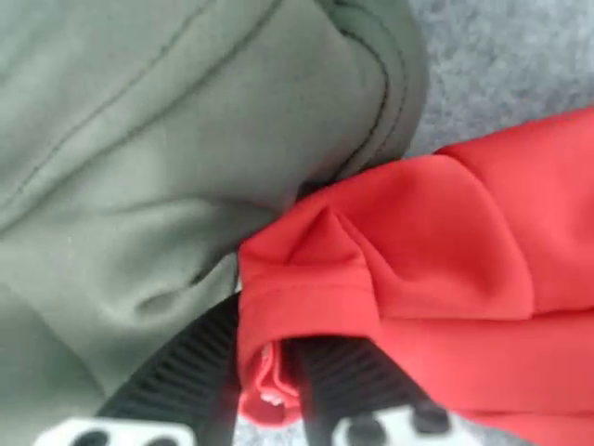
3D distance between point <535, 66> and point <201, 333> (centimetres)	11.4
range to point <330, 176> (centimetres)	11.5
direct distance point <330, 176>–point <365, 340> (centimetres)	4.4
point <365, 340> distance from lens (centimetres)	10.4
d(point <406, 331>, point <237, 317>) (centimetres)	4.7
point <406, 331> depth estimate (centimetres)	11.8
